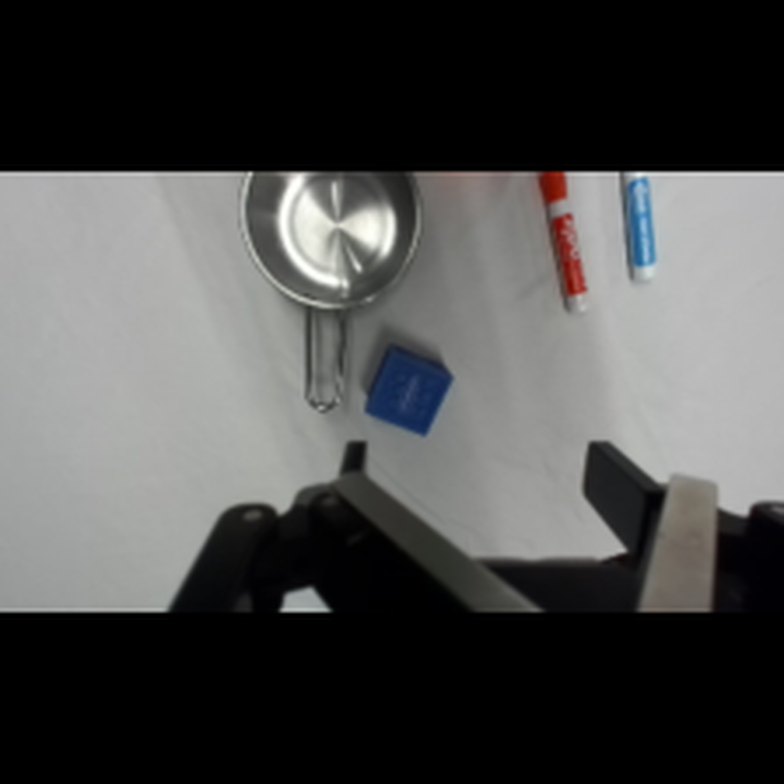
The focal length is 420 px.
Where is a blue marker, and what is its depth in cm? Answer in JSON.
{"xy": [638, 225], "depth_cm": 35.5}
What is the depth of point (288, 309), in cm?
37.7
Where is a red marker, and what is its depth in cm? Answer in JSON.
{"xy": [561, 236], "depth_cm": 35.5}
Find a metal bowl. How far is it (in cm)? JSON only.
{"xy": [330, 232], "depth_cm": 36.0}
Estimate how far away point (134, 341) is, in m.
0.379
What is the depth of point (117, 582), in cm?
43.7
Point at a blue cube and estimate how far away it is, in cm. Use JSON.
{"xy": [407, 386], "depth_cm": 34.8}
